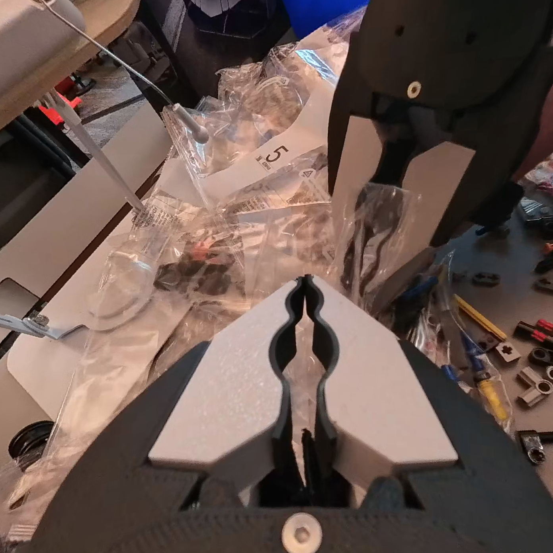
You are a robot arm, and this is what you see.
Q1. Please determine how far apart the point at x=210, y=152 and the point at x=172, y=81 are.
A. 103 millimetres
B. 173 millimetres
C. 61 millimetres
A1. B. 173 millimetres

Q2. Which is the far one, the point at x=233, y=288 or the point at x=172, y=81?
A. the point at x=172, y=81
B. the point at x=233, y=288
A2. A. the point at x=172, y=81

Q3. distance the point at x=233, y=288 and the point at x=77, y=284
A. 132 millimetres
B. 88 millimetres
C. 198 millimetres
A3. C. 198 millimetres

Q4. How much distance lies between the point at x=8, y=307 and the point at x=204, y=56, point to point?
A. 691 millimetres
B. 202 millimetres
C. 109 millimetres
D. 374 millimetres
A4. D. 374 millimetres

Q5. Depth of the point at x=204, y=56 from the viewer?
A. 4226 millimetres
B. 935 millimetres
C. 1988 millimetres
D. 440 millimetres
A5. D. 440 millimetres

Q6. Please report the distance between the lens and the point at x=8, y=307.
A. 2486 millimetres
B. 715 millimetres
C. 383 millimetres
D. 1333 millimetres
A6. C. 383 millimetres

